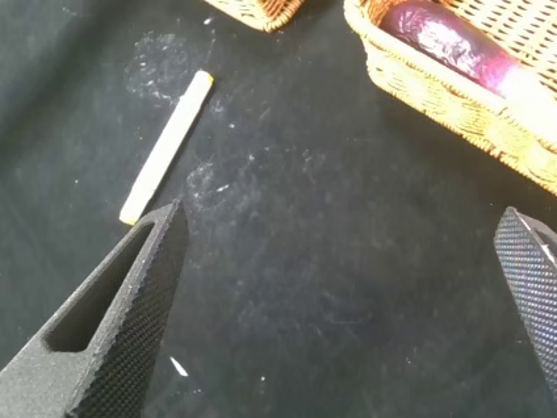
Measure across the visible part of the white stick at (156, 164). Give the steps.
Actual span ~ 15.5 cm
Edges: (125, 222), (206, 74)
Apparent span = sqrt((206 - 125)**2 + (222 - 74)**2) = 169 px
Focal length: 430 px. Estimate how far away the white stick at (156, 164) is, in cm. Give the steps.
Depth = focal length * actual span / apparent span = 430 * 15.5 / 169 = 39.4 cm
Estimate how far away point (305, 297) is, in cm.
31.5
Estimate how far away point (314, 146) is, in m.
0.341
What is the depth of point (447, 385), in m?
0.267
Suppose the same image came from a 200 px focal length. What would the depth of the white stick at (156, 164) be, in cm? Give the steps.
Depth = focal length * actual span / apparent span = 200 * 15.5 / 169 = 18.3 cm
